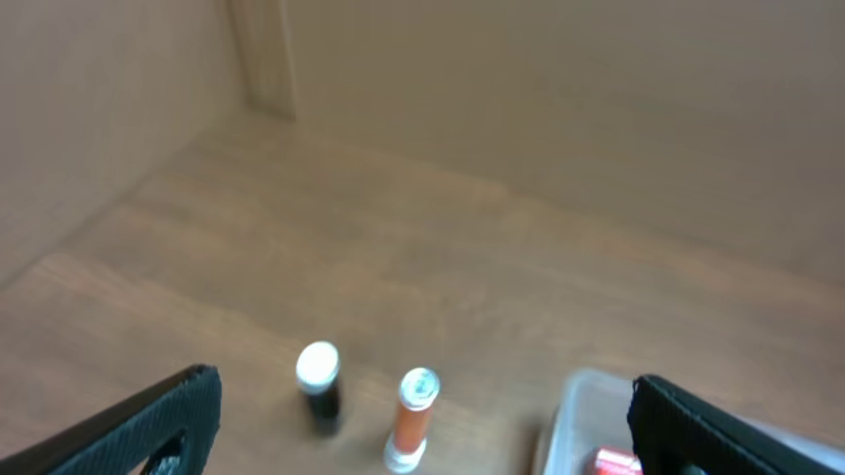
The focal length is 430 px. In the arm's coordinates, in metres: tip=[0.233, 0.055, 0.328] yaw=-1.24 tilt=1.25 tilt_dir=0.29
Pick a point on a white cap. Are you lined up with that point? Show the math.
White cap: pixel (318, 363)
Where the gripper would land if lowered vertically: below the image
Offset right in the image ≈ -0.054 m
Offset up in the image ≈ 0.123 m
Image right, in the arm's axes = (cos(yaw), sin(yaw)) = (cos(-1.24), sin(-1.24)) = (0.325, -0.946)
Image up, in the arm's axes = (-sin(yaw), cos(yaw)) = (0.946, 0.325)
Move = offset right × image right + offset up × image up = -0.054 × (0.325, -0.946) + 0.123 × (0.946, 0.325) = (0.099, 0.091) m
Target = tip + move = (0.233, 0.055) + (0.099, 0.091) = (0.332, 0.146) m
Distance to move = √(0.099² + 0.091²) = 0.134 m
Lined up (within 0.02 m)? 0.134 ≥ 0.02, so no
